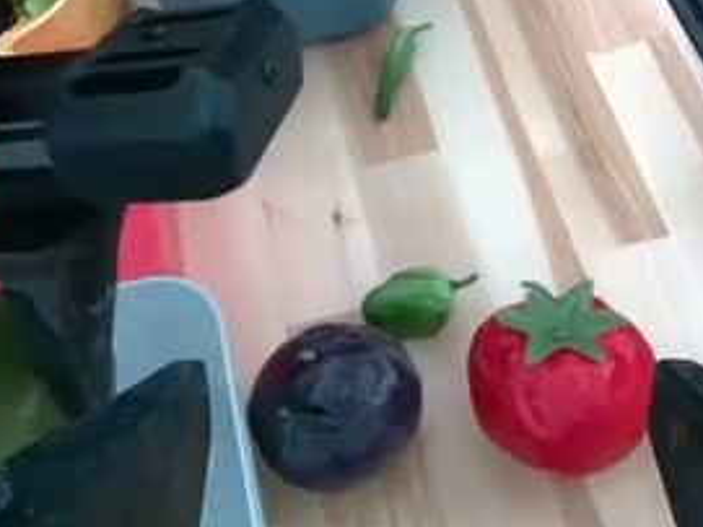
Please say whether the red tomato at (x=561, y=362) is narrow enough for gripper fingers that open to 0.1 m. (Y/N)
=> Y
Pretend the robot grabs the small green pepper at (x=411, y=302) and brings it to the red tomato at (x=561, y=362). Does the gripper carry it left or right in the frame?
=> Right
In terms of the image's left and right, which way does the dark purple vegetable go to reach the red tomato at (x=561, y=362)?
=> Right
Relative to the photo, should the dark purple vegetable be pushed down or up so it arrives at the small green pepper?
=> Up
